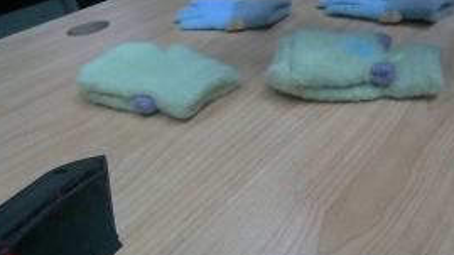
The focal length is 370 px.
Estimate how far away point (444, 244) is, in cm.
15.1
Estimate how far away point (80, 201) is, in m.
0.076
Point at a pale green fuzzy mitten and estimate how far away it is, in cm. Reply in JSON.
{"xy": [145, 78], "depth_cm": 25.9}
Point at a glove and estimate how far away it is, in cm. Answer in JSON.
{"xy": [211, 12], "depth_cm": 39.0}
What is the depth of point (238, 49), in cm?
32.9
